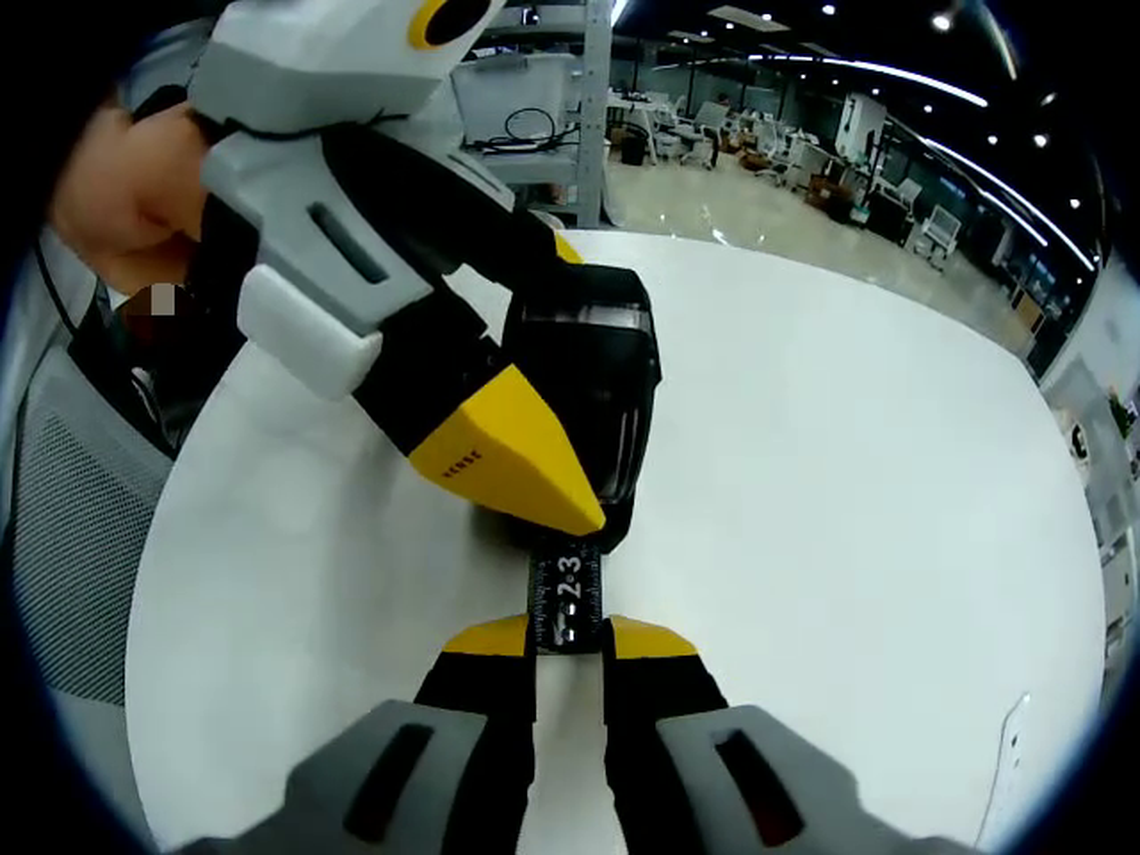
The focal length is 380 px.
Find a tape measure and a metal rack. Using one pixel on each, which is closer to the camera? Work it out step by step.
Tape measure: pixel (563, 561), depth ≈ 11.9 cm
Metal rack: pixel (517, 173), depth ≈ 62.2 cm
Compare the depths: 11.9 < 62.2
Closer: tape measure
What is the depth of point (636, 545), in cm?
14.4
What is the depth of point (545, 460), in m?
0.08
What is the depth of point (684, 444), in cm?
17.3
